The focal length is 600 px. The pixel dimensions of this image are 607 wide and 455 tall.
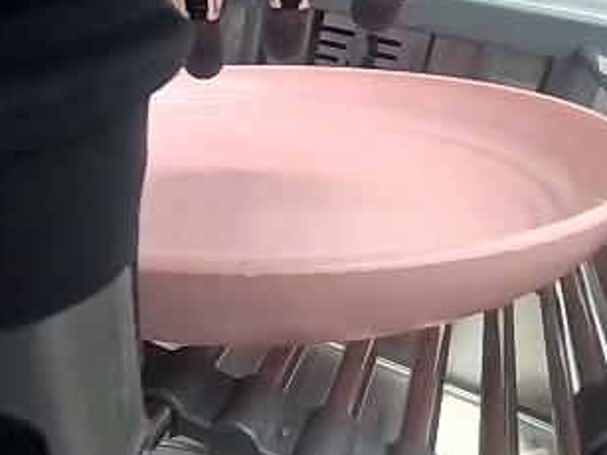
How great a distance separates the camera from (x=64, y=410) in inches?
2.34

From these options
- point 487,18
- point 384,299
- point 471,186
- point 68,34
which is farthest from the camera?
point 487,18

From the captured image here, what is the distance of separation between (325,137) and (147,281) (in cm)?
17.0

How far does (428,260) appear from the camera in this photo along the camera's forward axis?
0.284 feet

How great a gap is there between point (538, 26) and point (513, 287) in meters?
0.23

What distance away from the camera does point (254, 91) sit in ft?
0.84

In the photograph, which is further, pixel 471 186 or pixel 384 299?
pixel 471 186

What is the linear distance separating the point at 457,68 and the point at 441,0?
1.35 inches

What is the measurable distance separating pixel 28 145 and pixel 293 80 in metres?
0.22

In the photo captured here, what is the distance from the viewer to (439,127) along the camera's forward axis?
0.23 metres

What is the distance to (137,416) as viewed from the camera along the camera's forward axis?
7.1 cm

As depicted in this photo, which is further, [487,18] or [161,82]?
[487,18]

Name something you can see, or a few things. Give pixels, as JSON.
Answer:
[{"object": "drain rack", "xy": [507, 452]}]

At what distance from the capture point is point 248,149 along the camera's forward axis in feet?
0.75

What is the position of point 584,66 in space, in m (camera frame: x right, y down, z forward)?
(0.123, -0.073, 0.284)

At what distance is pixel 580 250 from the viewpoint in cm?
10.7

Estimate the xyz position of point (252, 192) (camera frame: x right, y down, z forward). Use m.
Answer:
(-0.017, -0.011, 0.198)

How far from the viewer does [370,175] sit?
0.21 metres
